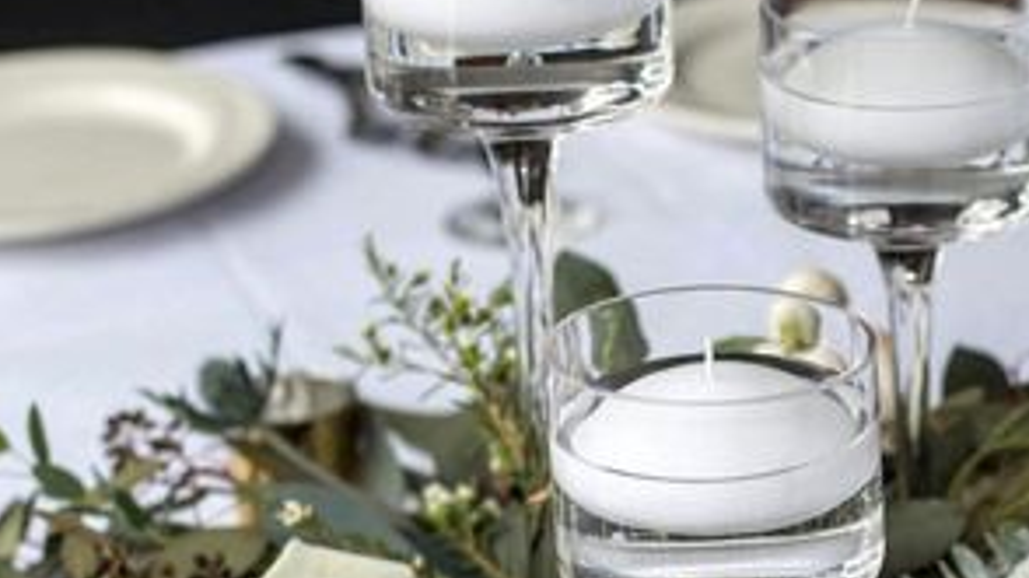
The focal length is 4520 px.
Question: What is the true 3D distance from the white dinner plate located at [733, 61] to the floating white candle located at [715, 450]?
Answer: Around 0.80 m.

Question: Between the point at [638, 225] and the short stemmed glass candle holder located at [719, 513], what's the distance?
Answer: Around 0.64 m.

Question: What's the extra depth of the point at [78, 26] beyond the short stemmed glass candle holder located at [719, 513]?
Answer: Around 1.26 m.

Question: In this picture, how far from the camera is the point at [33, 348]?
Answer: Around 1.80 m.

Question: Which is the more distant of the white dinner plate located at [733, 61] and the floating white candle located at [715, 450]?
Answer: The white dinner plate.

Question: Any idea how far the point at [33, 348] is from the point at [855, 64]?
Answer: Around 0.51 m.

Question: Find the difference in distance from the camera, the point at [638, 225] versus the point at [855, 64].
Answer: Around 0.48 m.

